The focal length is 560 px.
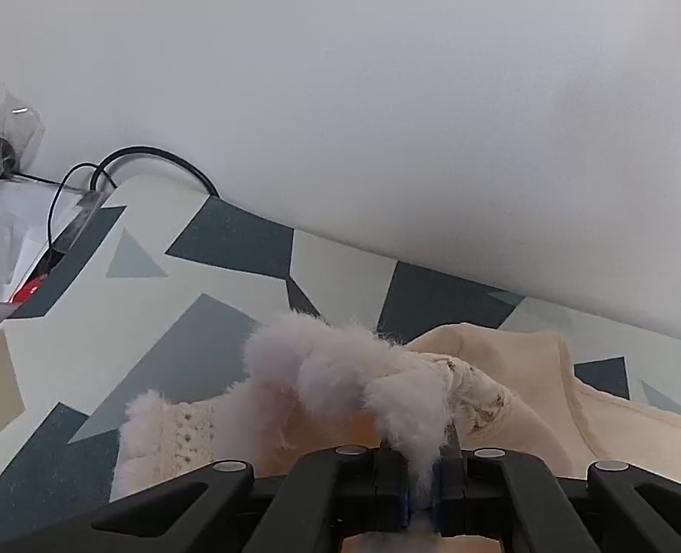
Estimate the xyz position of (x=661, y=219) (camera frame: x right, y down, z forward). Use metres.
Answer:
(0.251, -0.047, 0.387)

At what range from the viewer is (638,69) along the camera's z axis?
330 millimetres

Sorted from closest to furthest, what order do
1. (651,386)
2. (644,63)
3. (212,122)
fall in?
1. (644,63)
2. (651,386)
3. (212,122)

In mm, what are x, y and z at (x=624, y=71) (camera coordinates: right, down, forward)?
(193, -146, 334)

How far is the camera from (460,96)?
0.386 metres

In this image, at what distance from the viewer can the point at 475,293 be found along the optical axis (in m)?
0.452

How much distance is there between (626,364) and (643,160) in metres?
0.164

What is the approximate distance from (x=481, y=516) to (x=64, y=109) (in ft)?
1.781

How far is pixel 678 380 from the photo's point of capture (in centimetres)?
39.3

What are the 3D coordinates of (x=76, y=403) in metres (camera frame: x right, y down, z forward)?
(-0.179, 0.082, 0.337)

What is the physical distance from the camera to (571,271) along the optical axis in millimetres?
439

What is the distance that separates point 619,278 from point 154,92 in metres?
0.434

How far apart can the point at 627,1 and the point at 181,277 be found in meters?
0.387

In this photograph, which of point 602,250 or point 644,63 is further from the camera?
point 602,250

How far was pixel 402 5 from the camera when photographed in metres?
0.359

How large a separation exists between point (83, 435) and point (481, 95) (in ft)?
1.169

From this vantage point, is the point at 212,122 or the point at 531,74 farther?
the point at 212,122

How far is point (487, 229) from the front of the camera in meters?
0.443

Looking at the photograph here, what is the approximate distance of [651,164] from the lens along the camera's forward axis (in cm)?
36.6

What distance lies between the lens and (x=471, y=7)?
0.345 meters

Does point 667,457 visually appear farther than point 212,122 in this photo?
No

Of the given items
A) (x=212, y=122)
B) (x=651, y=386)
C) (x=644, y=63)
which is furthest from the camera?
(x=212, y=122)

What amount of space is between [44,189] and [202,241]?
191 millimetres
